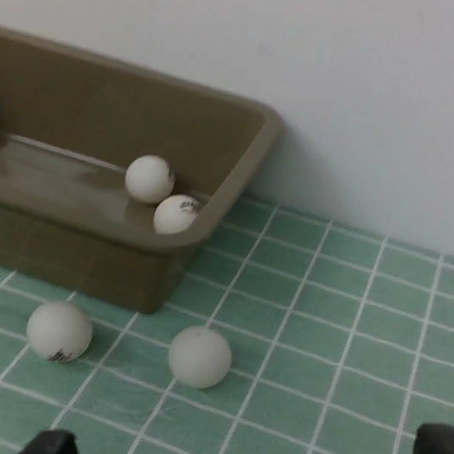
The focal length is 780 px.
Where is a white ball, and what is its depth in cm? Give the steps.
Location: (200, 355)
Edge pixels: (171, 343), (227, 371)
Size in pixels = √((227 − 171)² + (371 − 343)²) = 63 px
Actual size ≈ 4.0 cm
Depth = focal length × actual size / size in pixels = 780 × 4.0 / 63 = 49.5 cm
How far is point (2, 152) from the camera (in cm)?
68.7
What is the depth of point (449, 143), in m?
0.603
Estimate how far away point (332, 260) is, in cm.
63.5
